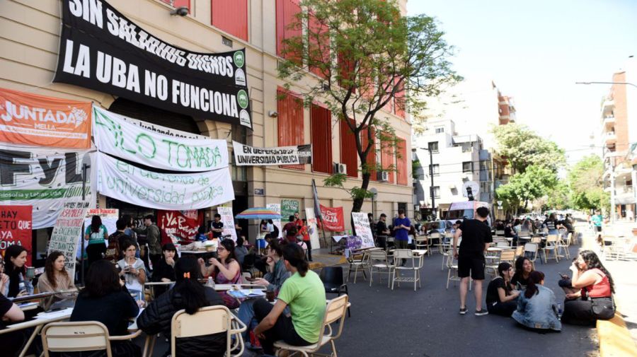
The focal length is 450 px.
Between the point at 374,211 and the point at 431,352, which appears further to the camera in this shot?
the point at 374,211

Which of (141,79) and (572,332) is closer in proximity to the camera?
(572,332)

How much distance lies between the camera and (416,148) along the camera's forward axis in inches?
2064

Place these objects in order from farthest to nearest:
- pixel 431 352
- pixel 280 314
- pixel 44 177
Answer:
pixel 44 177 > pixel 431 352 > pixel 280 314

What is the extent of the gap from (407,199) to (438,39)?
55.7 feet

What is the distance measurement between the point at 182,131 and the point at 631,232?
19.6 metres

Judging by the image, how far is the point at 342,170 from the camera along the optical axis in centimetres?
2416

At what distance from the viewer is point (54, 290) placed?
20.7ft

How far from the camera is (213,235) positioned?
536 inches

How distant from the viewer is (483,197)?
56812mm

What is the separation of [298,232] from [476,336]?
29.8 ft

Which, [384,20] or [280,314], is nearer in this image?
[280,314]

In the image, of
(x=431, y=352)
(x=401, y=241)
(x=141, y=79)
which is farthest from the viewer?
(x=401, y=241)

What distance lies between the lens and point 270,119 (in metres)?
18.8

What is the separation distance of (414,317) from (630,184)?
63.2 meters

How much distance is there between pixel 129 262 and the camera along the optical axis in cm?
698

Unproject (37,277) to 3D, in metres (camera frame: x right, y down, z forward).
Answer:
(-5.48, 1.93, 8.77)

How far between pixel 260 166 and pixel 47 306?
39.3 ft

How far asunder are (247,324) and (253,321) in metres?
0.21

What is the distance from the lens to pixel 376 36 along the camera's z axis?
17.6m

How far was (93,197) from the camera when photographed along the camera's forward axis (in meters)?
10.6

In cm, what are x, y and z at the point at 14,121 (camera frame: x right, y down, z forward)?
(-641, -121, 948)

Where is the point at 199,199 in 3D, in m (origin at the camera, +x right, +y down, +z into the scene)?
(-3.67, 0.63, 13.85)
